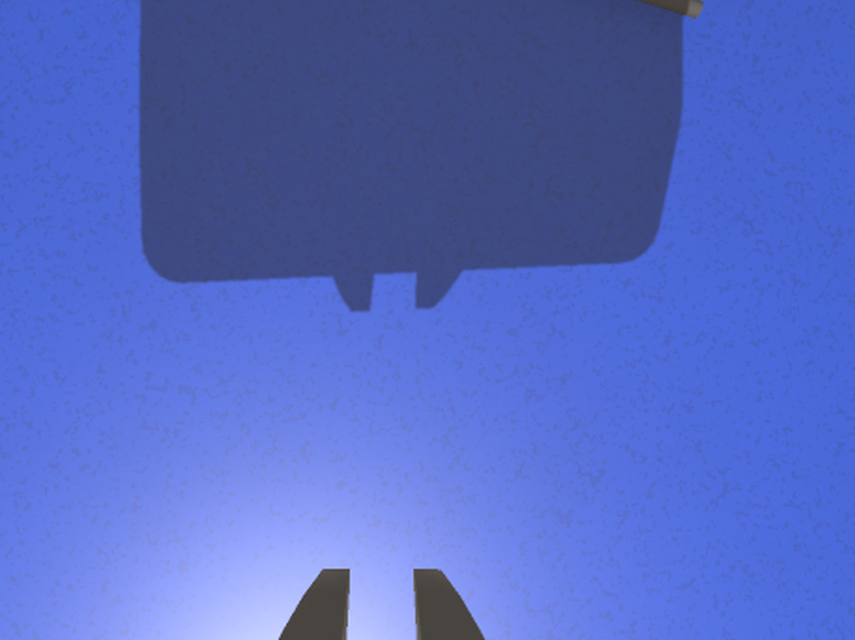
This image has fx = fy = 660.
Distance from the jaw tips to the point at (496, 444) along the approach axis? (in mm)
66 millimeters
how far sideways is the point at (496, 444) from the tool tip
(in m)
right 0.033 meters
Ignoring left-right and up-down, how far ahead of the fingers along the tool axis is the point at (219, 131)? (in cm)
8.4 centimeters
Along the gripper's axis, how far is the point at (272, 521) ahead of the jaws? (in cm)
5.7 centimeters
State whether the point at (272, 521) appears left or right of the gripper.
left
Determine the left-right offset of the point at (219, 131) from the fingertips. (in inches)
left 1.8 inches
